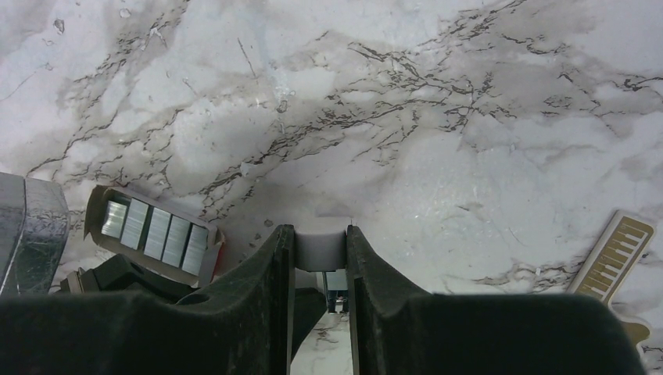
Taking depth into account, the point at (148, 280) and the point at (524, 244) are 8.0 inches apart.
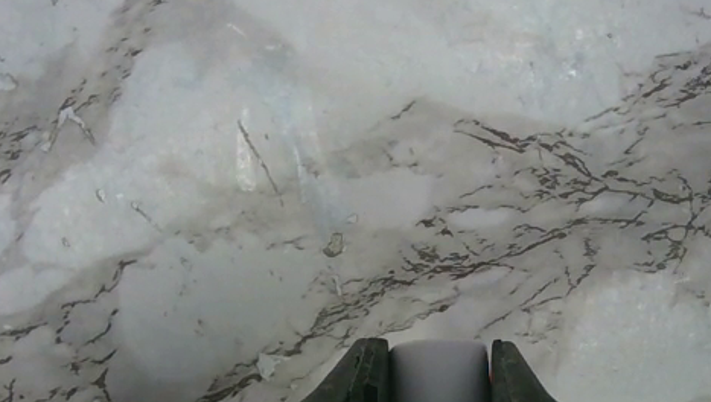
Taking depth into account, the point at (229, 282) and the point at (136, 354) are 1.5 inches apart.
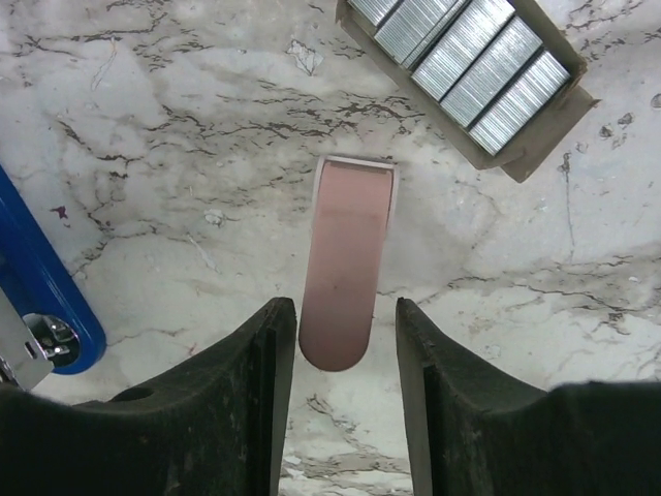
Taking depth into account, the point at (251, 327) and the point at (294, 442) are 5.4 inches apart.
